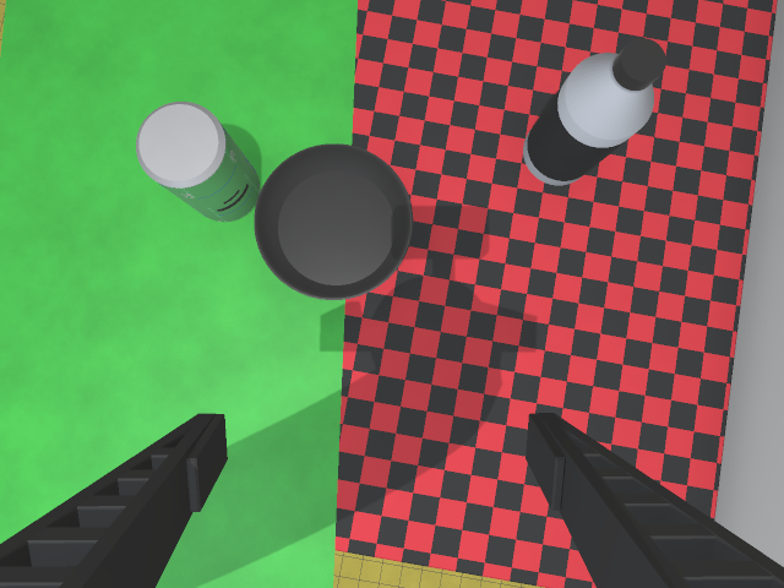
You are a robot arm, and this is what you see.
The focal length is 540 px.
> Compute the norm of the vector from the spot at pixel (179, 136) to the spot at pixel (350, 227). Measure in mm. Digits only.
173
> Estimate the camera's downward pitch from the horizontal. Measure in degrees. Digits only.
85
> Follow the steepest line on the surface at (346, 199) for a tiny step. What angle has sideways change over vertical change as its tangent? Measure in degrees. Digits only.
90
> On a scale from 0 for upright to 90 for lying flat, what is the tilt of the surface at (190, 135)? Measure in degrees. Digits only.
90
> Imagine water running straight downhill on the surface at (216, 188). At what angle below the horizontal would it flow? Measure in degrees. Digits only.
90
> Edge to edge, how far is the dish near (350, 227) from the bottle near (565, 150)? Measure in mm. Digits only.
123
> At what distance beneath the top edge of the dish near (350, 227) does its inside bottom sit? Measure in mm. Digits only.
28
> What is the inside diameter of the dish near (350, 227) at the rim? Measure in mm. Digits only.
140
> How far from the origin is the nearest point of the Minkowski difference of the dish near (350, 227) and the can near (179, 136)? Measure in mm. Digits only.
8
